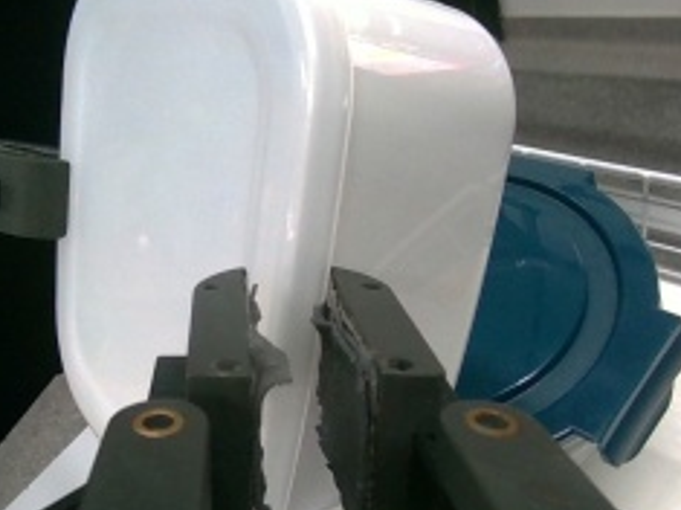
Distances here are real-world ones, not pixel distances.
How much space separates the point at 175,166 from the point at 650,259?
0.158 meters

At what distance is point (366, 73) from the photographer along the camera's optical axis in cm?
10.8

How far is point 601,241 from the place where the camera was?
23.5 cm

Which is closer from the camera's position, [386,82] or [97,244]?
[386,82]

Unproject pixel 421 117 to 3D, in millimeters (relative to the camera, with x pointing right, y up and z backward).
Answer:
(14, 25, -122)

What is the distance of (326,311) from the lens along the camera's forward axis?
0.100m

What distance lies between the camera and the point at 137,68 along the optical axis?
15.7 cm

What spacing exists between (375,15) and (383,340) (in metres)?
0.064

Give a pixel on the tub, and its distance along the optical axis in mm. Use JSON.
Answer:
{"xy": [201, 157], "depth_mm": 142}

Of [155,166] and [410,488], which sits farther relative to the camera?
[155,166]

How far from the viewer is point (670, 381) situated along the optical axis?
0.671ft

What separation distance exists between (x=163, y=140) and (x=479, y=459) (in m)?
0.120

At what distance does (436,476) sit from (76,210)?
159 millimetres

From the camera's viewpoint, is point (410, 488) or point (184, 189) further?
point (184, 189)

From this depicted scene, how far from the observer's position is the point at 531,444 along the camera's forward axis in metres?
0.068

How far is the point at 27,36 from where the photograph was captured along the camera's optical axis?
38.25 inches

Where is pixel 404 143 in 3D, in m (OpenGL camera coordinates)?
(0.011, 0.020, -0.119)

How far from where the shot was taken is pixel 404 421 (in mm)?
74
